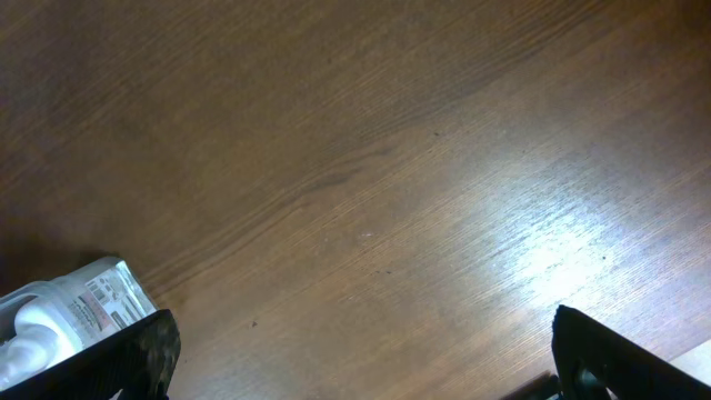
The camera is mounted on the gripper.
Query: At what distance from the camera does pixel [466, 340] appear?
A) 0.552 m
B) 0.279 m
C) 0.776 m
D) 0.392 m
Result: D)
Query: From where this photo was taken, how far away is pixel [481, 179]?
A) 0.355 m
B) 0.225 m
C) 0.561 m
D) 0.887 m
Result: A)
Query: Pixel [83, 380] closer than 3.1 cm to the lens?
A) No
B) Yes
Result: A)
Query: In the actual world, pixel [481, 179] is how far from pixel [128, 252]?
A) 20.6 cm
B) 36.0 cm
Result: B)
